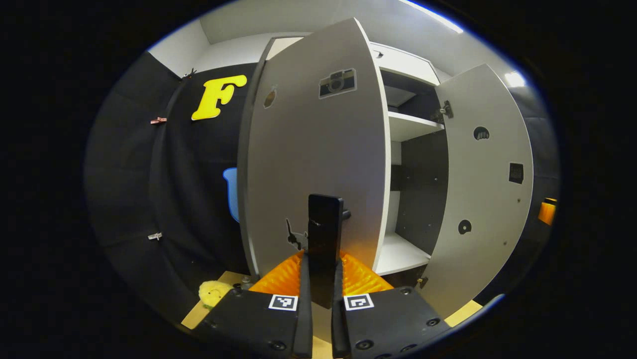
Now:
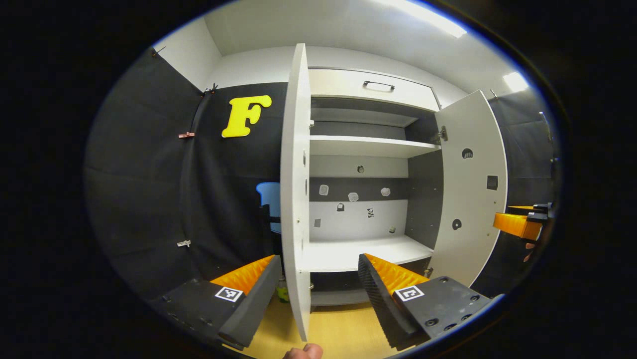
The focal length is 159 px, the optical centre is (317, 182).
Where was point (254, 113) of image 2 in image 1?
[226, 93]
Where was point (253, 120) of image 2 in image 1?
[224, 101]
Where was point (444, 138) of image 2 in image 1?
[448, 115]
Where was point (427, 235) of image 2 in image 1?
[424, 237]
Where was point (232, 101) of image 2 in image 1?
[206, 84]
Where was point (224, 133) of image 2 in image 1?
[193, 116]
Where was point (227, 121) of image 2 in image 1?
[198, 103]
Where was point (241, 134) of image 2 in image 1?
[210, 116]
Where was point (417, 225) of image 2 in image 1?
[411, 223]
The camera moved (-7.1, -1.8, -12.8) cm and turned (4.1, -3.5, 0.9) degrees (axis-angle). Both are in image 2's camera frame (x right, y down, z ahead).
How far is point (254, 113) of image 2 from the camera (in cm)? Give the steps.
Same point in image 1: (226, 93)
Lens distortion: too large to triangulate
Depth by eye ≈ 79.8 cm
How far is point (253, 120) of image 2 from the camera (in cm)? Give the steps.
Same point in image 1: (224, 101)
Lens distortion: too large to triangulate
Depth by eye ≈ 79.7 cm
